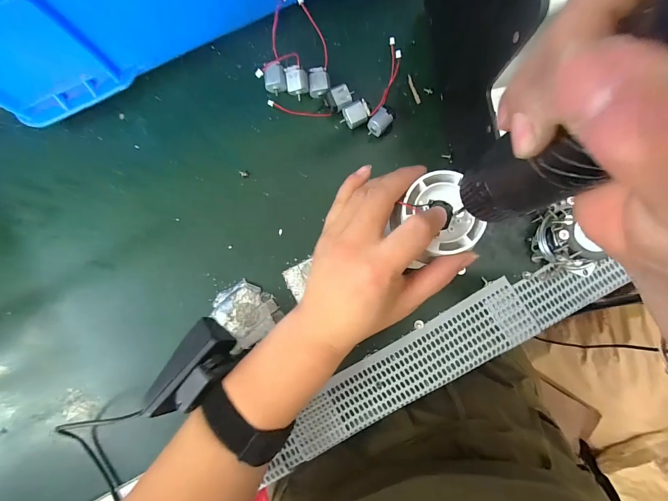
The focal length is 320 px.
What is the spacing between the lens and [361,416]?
275 mm

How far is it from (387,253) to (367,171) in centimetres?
7.0

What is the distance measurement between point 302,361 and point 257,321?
0.292 ft

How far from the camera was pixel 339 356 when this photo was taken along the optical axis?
0.222 meters

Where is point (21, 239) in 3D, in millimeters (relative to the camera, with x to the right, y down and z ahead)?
(-294, -10, 305)

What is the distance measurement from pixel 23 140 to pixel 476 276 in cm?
43.0

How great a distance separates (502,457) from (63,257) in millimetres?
425

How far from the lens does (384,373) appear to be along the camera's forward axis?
0.279 meters

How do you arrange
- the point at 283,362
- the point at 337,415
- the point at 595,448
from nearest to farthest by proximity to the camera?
the point at 283,362 < the point at 337,415 < the point at 595,448

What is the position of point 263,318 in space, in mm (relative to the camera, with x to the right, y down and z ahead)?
(-63, 60, 287)

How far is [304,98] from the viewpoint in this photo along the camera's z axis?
29.7cm

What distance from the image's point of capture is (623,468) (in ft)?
2.306

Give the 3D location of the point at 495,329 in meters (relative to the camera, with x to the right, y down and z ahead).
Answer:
(0.138, 0.068, 0.277)

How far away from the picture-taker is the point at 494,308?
0.279m

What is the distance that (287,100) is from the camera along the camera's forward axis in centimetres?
29.8

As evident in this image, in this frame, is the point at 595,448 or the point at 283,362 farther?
the point at 595,448

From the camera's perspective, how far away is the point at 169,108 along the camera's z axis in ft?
0.984

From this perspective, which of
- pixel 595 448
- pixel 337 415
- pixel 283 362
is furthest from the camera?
pixel 595 448

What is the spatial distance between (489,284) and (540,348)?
710 mm

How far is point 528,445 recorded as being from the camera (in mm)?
282

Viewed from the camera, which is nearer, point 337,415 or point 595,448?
point 337,415

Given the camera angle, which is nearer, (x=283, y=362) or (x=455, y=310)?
(x=283, y=362)

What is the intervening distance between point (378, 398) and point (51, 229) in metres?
0.334
